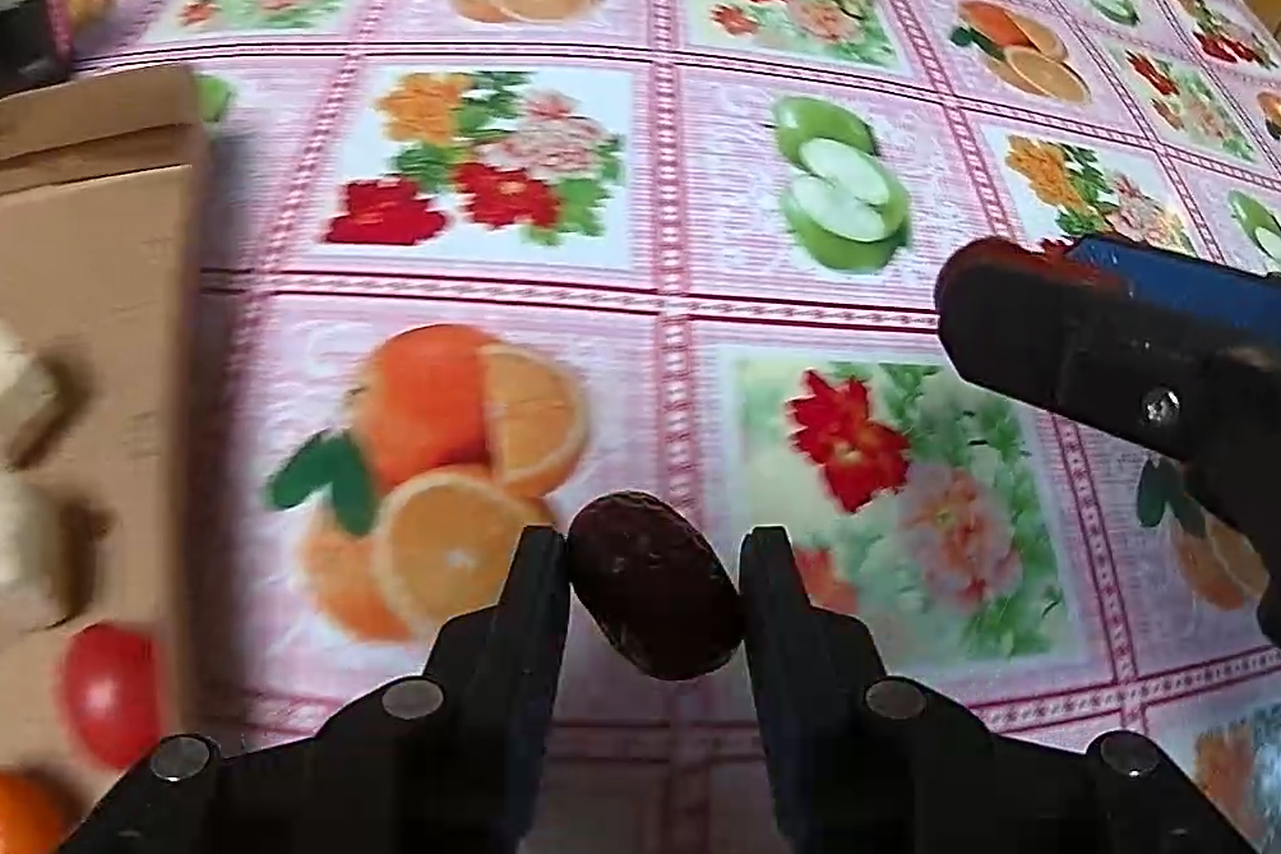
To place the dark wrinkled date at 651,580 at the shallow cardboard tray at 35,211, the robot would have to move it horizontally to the left in the image.
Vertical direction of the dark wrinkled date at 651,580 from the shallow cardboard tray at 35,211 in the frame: down
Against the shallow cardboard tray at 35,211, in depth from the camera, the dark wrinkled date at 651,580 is closer.
